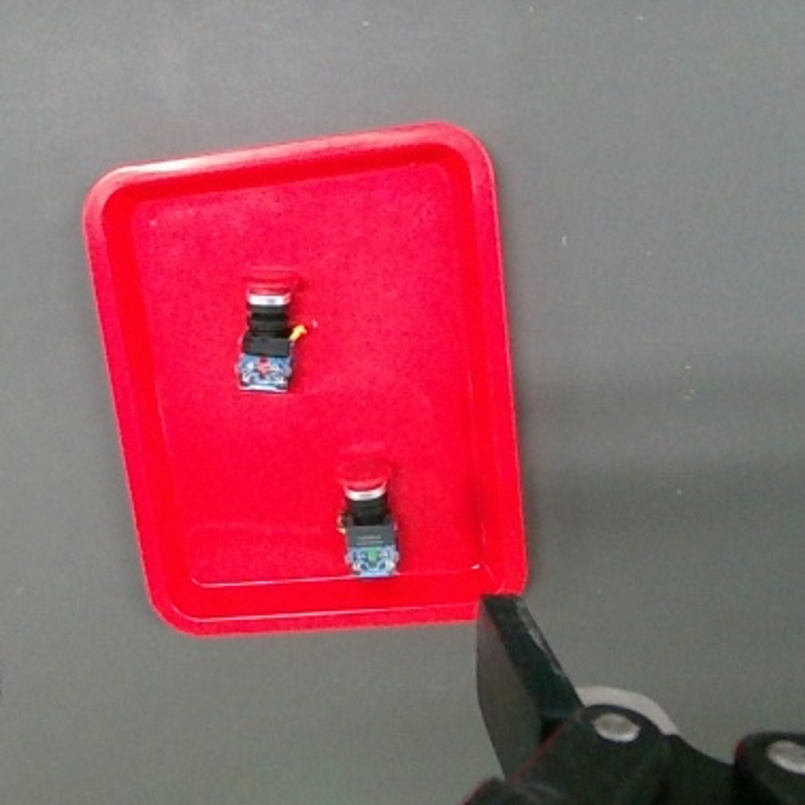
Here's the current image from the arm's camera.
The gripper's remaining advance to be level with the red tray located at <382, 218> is 38.9 centimeters.
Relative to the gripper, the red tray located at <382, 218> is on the right.
